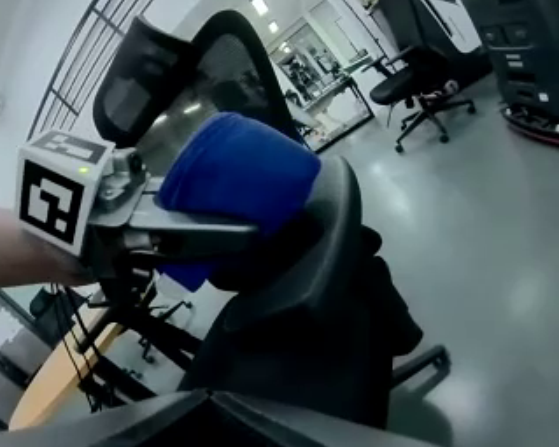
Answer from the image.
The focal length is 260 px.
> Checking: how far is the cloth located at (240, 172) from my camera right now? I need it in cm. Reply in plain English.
The camera is separated from the cloth located at (240, 172) by 19.2 cm.
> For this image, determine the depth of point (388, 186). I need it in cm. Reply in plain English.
Point (388, 186) lies at roughly 184.4 cm from the camera.
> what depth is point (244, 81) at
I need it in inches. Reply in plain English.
Point (244, 81) appears at a camera distance of 18.0 in.
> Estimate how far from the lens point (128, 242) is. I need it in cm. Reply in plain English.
The camera is separated from point (128, 242) by 17.9 cm.
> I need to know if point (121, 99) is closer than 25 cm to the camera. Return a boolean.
False
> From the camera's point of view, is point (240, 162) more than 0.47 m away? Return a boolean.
False
